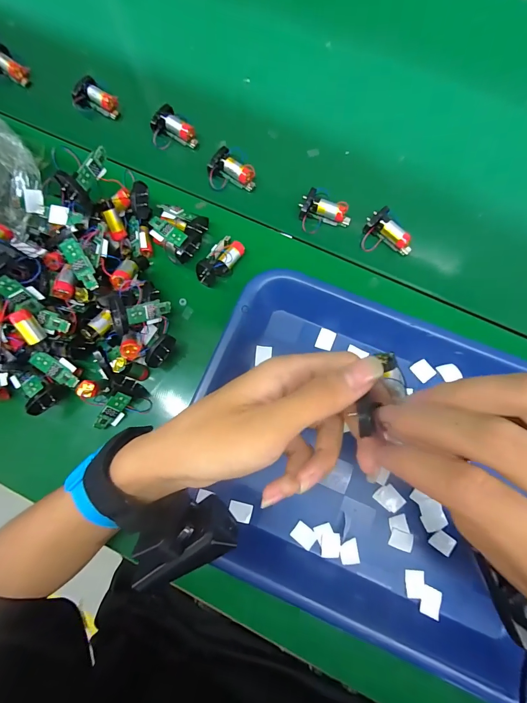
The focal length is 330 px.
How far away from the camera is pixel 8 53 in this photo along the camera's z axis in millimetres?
404

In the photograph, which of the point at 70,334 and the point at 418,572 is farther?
the point at 70,334

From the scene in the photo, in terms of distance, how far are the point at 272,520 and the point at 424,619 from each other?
0.151 meters

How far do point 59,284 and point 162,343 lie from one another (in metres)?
0.099

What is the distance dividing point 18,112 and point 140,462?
51.5cm

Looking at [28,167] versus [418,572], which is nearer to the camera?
[418,572]

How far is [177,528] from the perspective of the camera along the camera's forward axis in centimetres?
19.4

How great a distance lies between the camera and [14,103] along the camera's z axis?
16.87 inches

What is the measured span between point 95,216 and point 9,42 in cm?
31.8

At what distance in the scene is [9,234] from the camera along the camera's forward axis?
320mm

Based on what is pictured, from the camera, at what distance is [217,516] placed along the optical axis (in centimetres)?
21.4

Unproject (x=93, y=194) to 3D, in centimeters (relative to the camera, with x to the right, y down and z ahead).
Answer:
(-15.8, -14.6, 30.8)

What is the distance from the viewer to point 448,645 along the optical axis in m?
0.267

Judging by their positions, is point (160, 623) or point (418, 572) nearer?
point (418, 572)

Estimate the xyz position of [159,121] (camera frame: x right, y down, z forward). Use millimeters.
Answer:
(-117, -257, 369)

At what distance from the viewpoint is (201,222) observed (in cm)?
33.9

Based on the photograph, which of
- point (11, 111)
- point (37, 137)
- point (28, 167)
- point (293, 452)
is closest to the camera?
point (293, 452)

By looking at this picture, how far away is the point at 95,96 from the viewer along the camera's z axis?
376 millimetres

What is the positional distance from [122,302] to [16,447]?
23.5 cm

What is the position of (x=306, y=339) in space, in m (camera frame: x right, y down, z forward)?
(0.042, -0.011, 0.324)

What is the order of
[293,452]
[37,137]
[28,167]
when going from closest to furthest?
[293,452] < [28,167] < [37,137]

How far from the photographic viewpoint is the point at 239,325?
29.7cm

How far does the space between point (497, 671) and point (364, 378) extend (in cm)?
27.5
